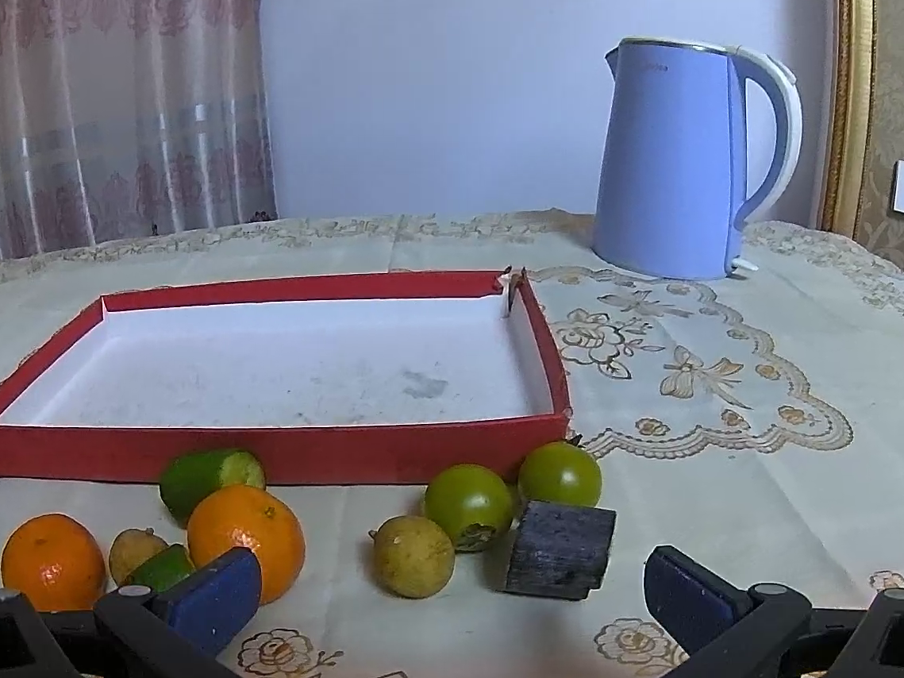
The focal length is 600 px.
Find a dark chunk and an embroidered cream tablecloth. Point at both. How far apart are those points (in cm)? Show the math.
Dark chunk: at (558, 548), depth ≈ 19.0 cm
Embroidered cream tablecloth: at (815, 484), depth ≈ 25.5 cm
Difference across the image ≈ 14.6 cm
Depth difference = 25.5 - 19.0 = 6.5 cm
Straight-line distance = √(difference across the image² + depth difference²) = √(14.6² + 6.5²) = 16.0 cm
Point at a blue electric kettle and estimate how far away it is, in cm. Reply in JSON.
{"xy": [681, 160], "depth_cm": 47.2}
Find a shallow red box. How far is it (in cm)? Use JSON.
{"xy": [269, 453], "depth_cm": 24.3}
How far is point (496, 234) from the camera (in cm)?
62.5
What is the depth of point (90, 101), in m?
0.837
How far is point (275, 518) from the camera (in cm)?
19.8
